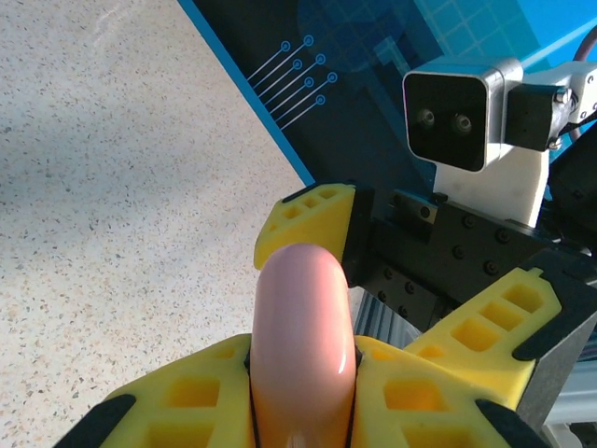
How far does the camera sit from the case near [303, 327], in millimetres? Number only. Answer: 69
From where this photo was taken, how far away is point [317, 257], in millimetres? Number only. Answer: 80
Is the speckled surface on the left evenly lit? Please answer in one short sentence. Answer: No, the speckled surface has both brighter areas and softly shadowed areas.
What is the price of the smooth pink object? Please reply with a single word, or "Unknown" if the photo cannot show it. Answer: Unknown
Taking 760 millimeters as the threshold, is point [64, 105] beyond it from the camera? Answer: No.
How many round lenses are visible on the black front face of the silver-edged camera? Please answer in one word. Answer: Two
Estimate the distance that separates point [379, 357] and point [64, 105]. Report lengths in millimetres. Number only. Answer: 373
